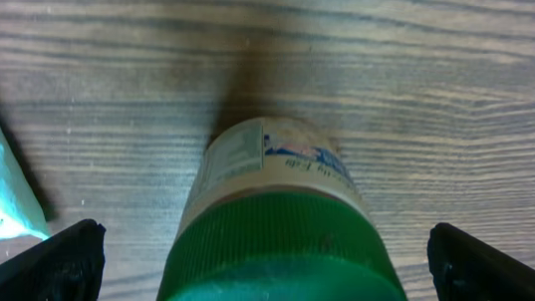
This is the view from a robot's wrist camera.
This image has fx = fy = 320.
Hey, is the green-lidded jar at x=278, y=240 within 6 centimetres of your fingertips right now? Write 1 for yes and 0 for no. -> 1
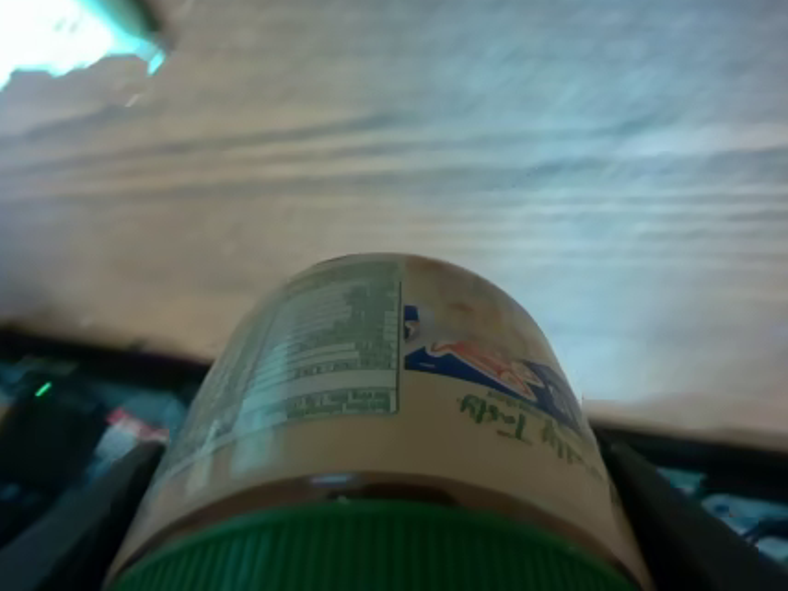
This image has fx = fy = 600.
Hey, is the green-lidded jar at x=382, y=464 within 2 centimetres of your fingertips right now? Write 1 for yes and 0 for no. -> 0
